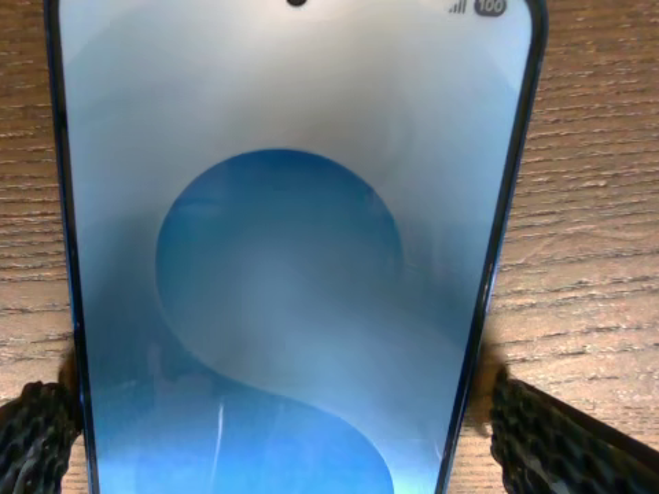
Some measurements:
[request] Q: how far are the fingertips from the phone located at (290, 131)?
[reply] 5.7 cm
